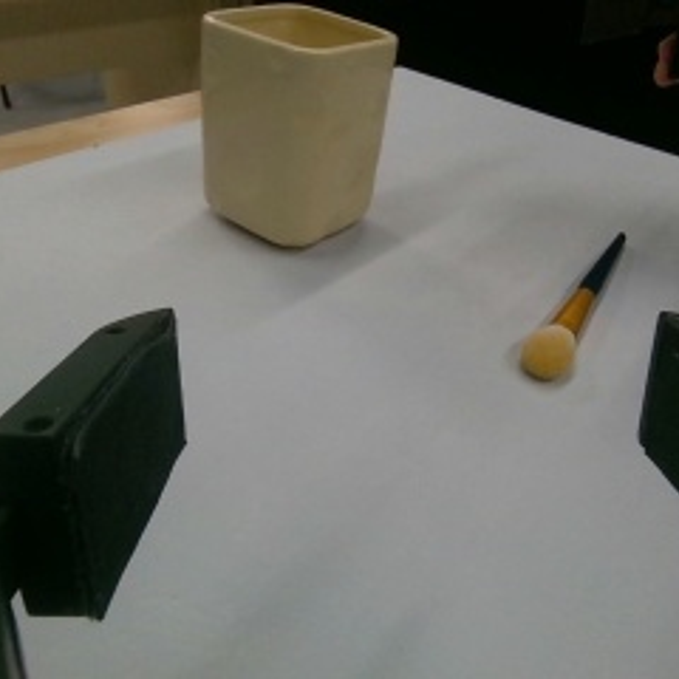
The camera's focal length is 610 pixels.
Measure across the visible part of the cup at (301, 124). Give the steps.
Actual span ≈ 9.9 cm
Edge pixels: (202, 124), (383, 124)
Span in pixels = 383 - 202 = 181 px
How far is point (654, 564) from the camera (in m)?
0.22
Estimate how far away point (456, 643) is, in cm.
18.7
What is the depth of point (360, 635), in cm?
18.5
